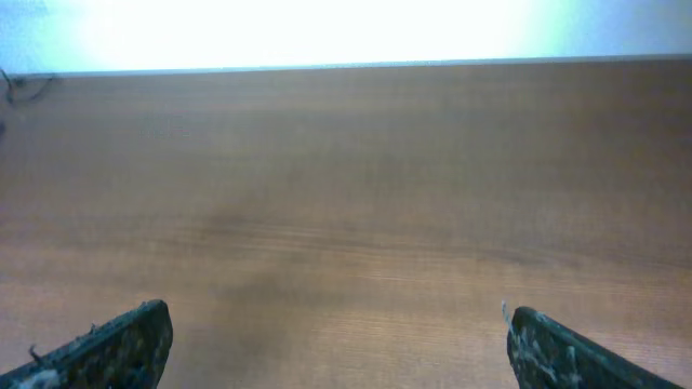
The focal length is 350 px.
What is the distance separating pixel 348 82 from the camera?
2.047ft

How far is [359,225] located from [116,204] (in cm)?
33.2

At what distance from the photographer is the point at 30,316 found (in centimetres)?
36.9

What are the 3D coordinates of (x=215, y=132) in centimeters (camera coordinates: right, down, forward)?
(-20.3, -9.8, 55.9)

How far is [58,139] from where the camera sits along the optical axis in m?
0.587

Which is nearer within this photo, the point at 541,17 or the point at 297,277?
the point at 297,277

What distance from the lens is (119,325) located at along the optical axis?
0.074m

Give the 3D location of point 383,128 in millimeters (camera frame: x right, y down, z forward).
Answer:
(61, -99, 530)

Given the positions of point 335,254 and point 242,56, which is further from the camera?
point 242,56

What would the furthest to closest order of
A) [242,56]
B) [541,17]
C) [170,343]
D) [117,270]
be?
[242,56]
[541,17]
[117,270]
[170,343]

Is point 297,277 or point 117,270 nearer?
point 297,277

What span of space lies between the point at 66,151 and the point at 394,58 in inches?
22.83

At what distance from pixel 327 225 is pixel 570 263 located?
260mm

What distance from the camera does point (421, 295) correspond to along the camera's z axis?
346 millimetres

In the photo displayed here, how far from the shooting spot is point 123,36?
675 millimetres

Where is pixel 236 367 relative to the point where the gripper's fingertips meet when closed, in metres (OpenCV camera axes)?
(-0.096, 0.123, 0.221)

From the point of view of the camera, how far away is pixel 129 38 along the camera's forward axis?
0.676 m

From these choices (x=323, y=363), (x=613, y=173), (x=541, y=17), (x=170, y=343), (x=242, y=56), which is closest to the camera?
(x=170, y=343)

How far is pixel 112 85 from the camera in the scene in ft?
2.285

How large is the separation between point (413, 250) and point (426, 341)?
0.098 metres

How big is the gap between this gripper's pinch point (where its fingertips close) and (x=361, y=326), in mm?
254

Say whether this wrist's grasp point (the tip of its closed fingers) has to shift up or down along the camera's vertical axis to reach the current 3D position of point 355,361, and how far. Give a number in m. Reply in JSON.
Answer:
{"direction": "down", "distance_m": 0.114}

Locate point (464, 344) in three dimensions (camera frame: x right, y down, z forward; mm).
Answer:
(109, 135, 312)

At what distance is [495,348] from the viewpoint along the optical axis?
0.307 meters

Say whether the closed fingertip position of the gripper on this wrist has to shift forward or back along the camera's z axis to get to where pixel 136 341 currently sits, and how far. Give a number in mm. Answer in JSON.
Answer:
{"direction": "back", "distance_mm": 19}

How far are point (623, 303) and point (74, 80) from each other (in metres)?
0.983

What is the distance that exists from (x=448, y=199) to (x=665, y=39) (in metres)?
0.506
